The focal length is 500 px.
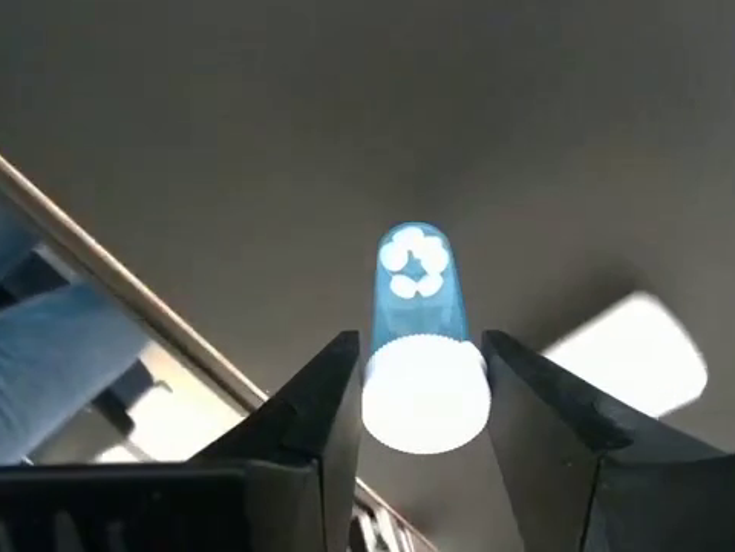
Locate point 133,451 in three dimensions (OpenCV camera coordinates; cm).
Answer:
(-49.1, 36.9, 106.8)

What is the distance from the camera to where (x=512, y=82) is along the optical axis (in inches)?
5.41

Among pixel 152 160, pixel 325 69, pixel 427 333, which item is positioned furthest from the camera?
pixel 152 160

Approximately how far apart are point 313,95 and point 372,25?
0.028 m

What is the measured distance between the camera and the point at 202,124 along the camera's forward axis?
17.0 centimetres

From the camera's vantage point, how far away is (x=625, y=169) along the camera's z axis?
0.141 m

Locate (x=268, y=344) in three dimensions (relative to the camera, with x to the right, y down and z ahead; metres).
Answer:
(-0.042, 0.029, 0.216)

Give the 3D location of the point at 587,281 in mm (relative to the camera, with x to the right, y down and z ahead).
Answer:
(73, 2, 162)

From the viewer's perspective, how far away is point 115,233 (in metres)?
0.206

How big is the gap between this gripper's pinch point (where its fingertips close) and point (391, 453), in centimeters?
14.0

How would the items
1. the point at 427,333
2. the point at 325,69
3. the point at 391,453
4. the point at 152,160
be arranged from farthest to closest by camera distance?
the point at 391,453
the point at 152,160
the point at 325,69
the point at 427,333

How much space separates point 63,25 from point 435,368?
166mm

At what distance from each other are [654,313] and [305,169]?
0.399 feet

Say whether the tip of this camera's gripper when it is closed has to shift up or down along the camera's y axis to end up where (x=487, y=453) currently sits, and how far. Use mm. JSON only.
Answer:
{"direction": "down", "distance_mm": 59}

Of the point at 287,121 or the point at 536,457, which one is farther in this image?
the point at 287,121

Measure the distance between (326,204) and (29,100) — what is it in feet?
0.379

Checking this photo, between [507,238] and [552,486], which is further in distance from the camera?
[507,238]

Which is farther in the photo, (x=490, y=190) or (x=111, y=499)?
(x=490, y=190)

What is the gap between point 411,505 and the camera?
0.821 feet

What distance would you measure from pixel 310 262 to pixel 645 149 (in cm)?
11.6

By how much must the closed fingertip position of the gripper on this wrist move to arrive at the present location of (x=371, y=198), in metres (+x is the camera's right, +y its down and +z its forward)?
(-0.013, -0.044, 0.059)

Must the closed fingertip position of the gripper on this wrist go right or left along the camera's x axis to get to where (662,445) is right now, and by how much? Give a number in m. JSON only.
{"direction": "right", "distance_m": 0.021}

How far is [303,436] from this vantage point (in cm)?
6.5

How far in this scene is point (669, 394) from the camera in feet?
0.489

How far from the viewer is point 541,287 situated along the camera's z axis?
16.8 cm

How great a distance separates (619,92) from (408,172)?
0.209ft

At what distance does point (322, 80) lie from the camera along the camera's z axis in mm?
151
